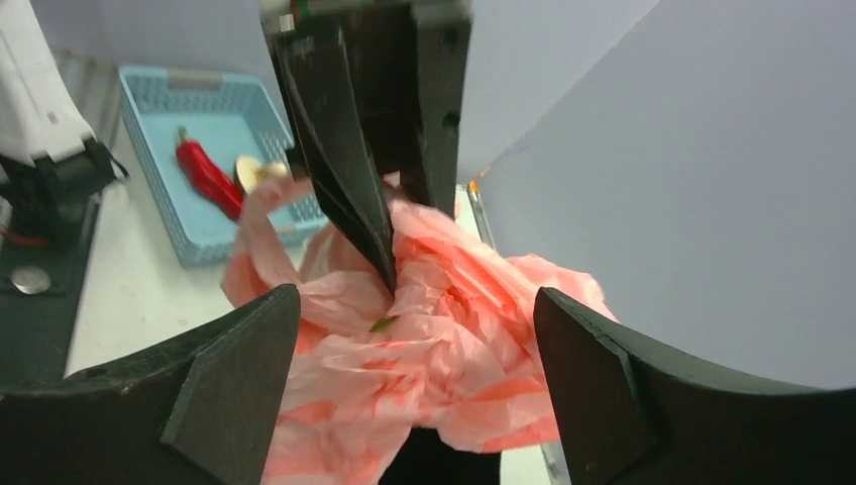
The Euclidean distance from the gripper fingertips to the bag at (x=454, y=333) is 2.0 cm.
